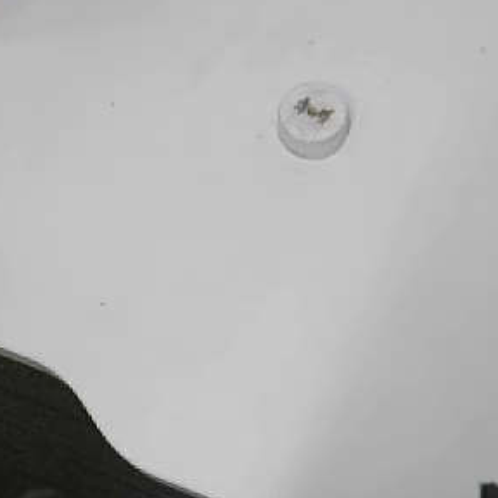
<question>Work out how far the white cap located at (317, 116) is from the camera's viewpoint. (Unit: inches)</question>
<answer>approximately 14.3 inches</answer>
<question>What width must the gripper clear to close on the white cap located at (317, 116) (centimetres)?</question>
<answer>approximately 3.0 centimetres</answer>
